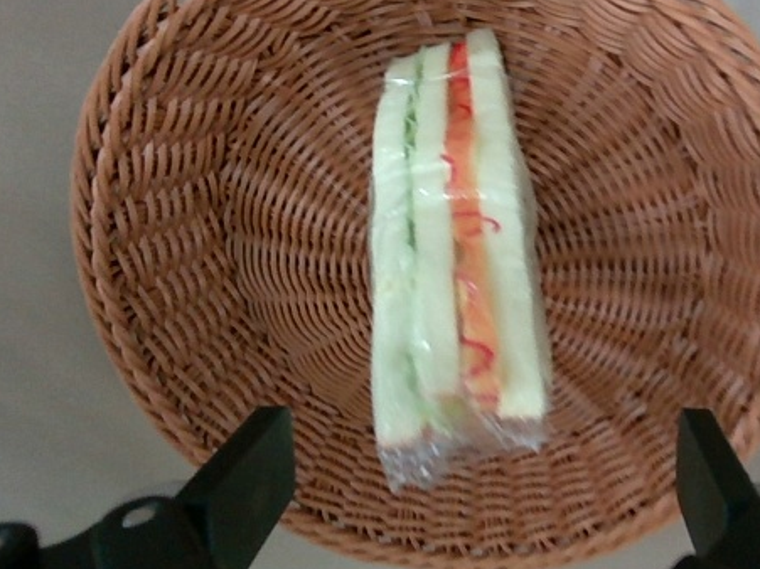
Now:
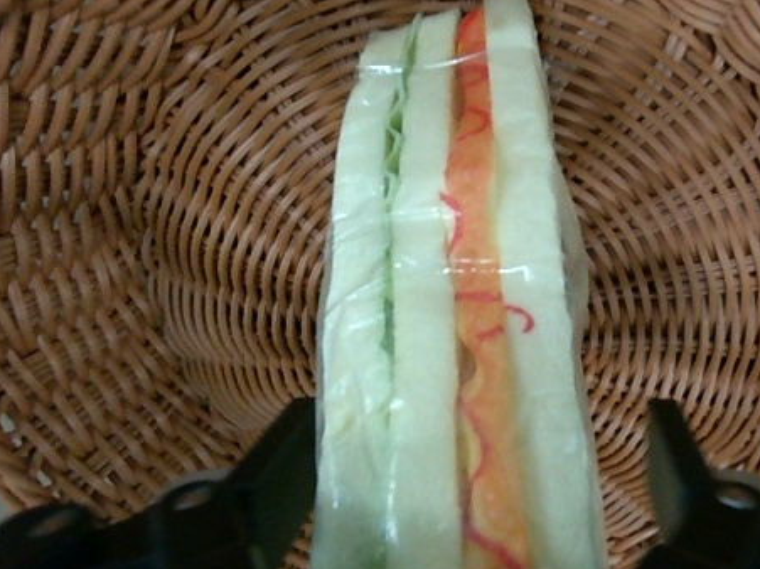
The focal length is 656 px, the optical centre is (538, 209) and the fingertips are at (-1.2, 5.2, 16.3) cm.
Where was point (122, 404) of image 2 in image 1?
[208, 333]
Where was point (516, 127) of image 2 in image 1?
[487, 114]
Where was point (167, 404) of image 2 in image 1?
[239, 336]
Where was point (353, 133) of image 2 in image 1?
[383, 122]
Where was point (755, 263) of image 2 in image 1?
[660, 212]
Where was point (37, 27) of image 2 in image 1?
[179, 60]
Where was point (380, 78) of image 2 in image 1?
[399, 87]
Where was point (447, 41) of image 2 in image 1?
[443, 63]
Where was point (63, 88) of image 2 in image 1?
[186, 100]
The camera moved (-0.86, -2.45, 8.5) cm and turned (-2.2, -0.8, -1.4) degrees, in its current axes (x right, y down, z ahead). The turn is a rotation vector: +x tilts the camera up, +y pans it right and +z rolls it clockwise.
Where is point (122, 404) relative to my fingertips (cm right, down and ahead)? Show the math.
Match in image 1: (208, 333)
Lens distortion: small
Corrected for the turn = (208, 333) rotated by (2.2, 0.8, 1.4) degrees = (219, 298)
Parallax in y = 298 - 404 = -106 px
Pixels from centre = 298 - 209 = 89 px
Depth = (focal length * move down - pixels from centre * move ahead) / parallax = (656 * (-2.45) - 89 * 8.5) / (-106) = (-1607.2 - 756.5) / (-106) = -2363.7 / (-106) = 22.3 cm
Right of the camera ≈ -14.3 cm
Down from the camera ≈ 6.8 cm
From the fingertips = (right, down, depth) - fingertips = (-14.3, 6.8, 22.3) - (-1.2, 5.2, 16.3) = (-13.1, 1.6, 6.0) cm
Between the fingers? no
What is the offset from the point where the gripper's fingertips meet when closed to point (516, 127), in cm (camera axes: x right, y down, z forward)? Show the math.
Match in image 1: (487, 114)
Lens distortion: small
Corrected for the turn = (487, 114) rotated by (2.2, 0.8, 1.4) degrees = (499, 87)
Parallax in y = 87 - 127 = -40 px
Pixels from centre = 87 - 209 = -122 px
Depth = (focal length * move down - pixels from centre * move ahead) / parallax = (656 * (-2.45) - (-122) * 8.5) / (-40) = (-1607.2 - (-1037)) / (-40) = -570.2 / (-40) = 14.3 cm
Right of the camera = (x - centre x) * depth / focal length = (516 - 538) * 14.3 / 656 = -0.5 cm
Down from the camera = (y - centre y) * depth / focal length = (127 - 209) * 14.3 / 656 = -1.8 cm
From the fingertips = (right, down, depth) - fingertips = (-0.5, -1.8, 14.3) - (-1.2, 5.2, 16.3) = (0.7, -7.0, -2.0) cm
Between the fingers? no
